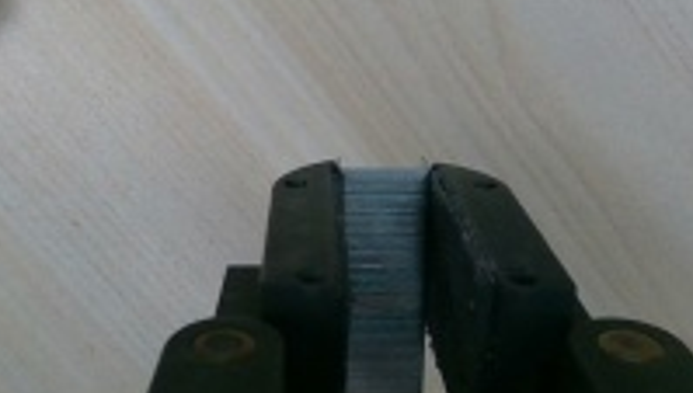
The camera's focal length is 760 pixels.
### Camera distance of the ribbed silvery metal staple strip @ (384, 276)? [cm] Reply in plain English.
Roughly 11.2 cm.

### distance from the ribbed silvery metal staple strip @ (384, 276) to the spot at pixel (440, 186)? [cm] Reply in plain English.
Roughly 1.7 cm.

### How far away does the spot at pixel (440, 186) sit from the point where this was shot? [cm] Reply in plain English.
The depth is 10.3 cm.

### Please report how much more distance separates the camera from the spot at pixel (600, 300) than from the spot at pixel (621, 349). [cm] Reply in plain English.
9.1 cm.

